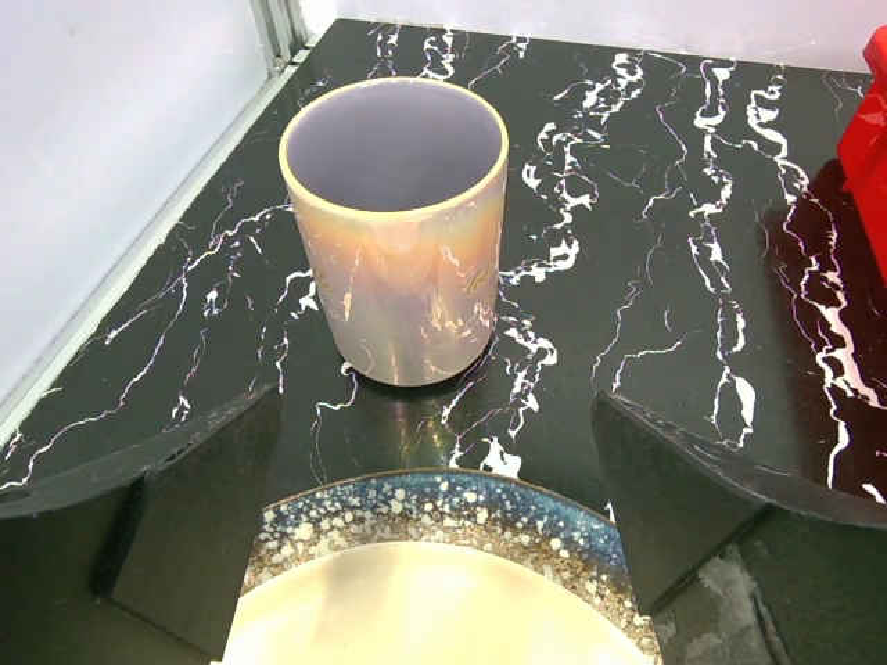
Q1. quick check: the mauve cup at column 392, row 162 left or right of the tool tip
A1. left

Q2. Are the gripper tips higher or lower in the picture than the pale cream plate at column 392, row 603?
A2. higher

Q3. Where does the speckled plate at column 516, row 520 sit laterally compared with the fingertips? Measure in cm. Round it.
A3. 3 to the right

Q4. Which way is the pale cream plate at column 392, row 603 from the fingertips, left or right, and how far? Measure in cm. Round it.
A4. 2 to the left

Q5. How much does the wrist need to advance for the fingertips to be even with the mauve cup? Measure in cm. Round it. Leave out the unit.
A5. 14

